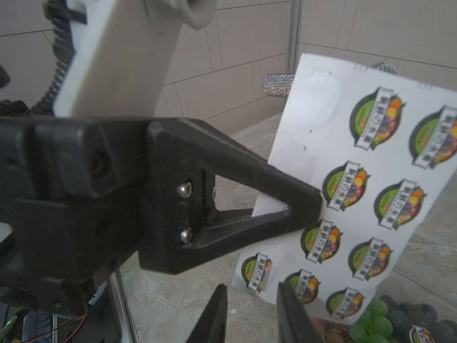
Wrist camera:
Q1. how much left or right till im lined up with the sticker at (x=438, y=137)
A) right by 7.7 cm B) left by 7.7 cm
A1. A)

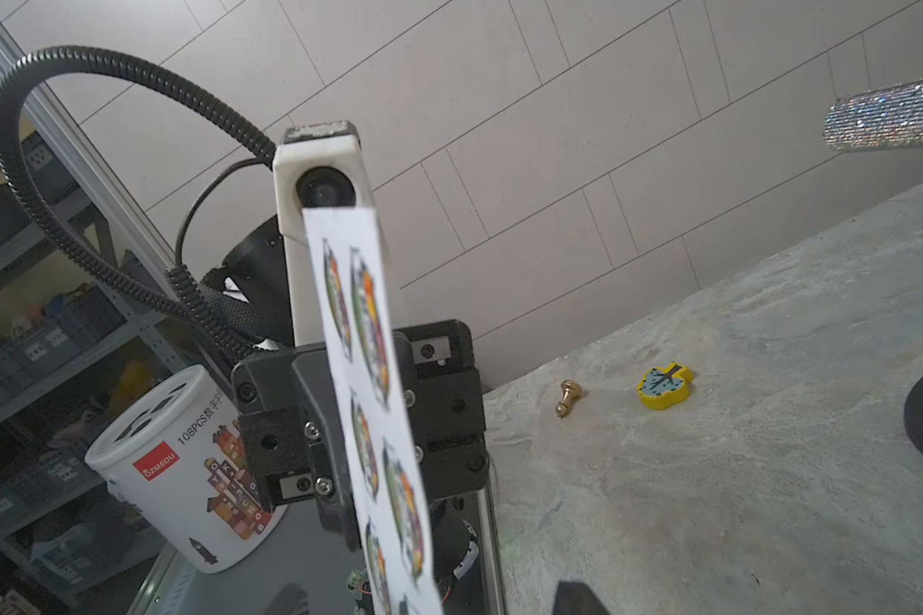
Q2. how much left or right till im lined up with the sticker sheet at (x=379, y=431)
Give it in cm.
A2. Left by 1.0 cm.

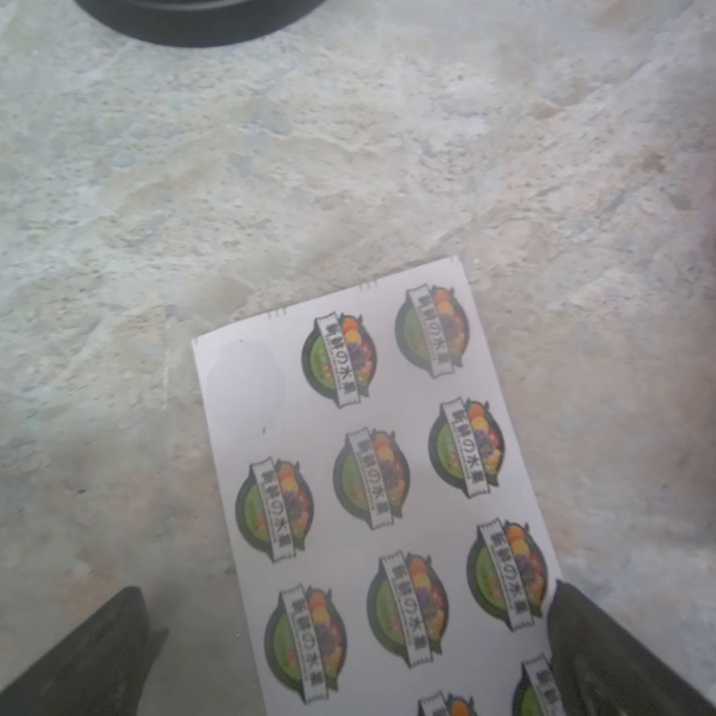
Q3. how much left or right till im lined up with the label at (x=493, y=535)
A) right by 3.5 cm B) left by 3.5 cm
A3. A)

